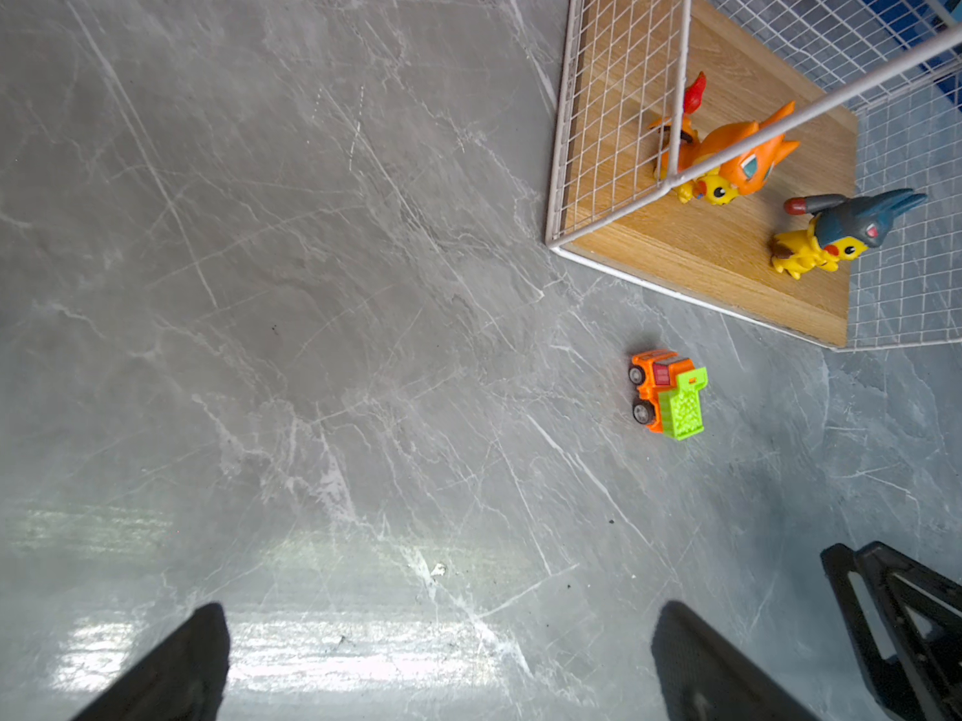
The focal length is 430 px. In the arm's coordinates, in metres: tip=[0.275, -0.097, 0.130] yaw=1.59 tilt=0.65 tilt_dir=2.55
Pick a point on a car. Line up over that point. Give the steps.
Car: at (664, 375)
Spot straight below the gripper: (335, 511)
Offset right in the picture ≈ 0.188 m
Offset up in the picture ≈ 0.062 m
Picture right, in the arm's axes = (cos(yaw), sin(yaw)) = (cos(1.59), sin(1.59)) = (-0.019, 1.000)
Picture up, in the arm's axes = (-sin(yaw), cos(yaw)) = (-1.000, -0.019)
Move = offset right × picture right + offset up × picture up = 0.188 × (-0.019, 1.000) + 0.062 × (-1.000, -0.019) = (-0.066, 0.187) m
New position = tip + move = (0.275, -0.097) + (-0.066, 0.187) = (0.209, 0.090) m
Distance to move = √((-0.066)² + 0.187²) = 0.198 m
Already lined up (within 0.02 m)? 0.198 ≥ 0.02, so no
